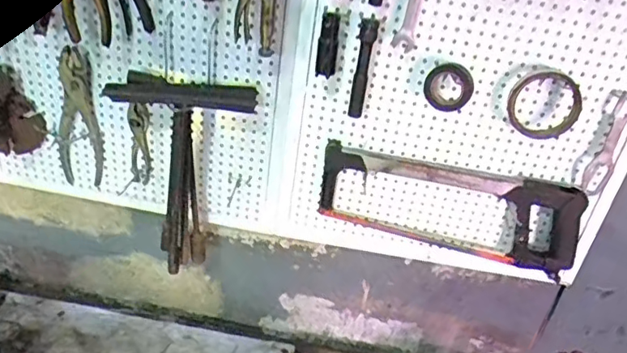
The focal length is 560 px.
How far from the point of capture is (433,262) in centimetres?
96.8

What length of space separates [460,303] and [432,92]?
1.488 ft

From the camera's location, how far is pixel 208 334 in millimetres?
1078

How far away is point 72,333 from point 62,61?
1.618ft

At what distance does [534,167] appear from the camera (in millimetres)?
838

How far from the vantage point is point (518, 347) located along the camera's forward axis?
3.546 feet

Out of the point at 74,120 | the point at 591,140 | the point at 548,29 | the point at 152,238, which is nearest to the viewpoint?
the point at 548,29

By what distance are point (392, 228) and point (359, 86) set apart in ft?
0.866

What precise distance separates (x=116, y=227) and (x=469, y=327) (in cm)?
69.2

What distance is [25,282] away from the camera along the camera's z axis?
116.5 centimetres

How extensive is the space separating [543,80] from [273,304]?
2.196 feet

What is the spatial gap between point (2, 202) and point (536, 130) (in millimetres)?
930

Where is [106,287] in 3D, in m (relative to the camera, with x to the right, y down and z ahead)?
(-0.425, 0.227, 1.154)

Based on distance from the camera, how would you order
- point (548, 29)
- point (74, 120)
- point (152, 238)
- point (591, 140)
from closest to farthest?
point (548, 29)
point (591, 140)
point (74, 120)
point (152, 238)

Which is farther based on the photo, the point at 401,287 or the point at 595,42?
the point at 401,287

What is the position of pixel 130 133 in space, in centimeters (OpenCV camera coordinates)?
(-29.0, -6.7, 88.9)

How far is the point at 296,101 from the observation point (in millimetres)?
826

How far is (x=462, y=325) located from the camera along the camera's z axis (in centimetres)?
108.0

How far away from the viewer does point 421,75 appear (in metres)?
0.767

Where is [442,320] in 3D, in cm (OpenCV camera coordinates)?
(24.9, 27.7, 108.0)

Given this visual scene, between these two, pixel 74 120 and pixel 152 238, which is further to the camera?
pixel 152 238

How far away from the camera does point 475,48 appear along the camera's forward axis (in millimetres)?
750

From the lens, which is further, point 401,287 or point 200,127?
point 401,287
